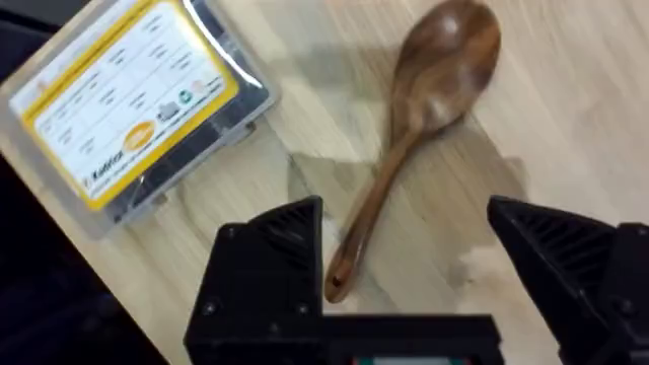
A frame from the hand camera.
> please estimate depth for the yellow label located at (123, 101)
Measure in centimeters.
28.3 centimeters.
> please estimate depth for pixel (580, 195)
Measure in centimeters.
28.6 centimeters.
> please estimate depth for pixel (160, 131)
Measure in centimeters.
28.3 centimeters.
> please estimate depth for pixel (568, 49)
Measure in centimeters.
27.7 centimeters.
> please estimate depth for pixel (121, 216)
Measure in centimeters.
30.2 centimeters.
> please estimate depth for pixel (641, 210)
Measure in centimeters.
28.2 centimeters.
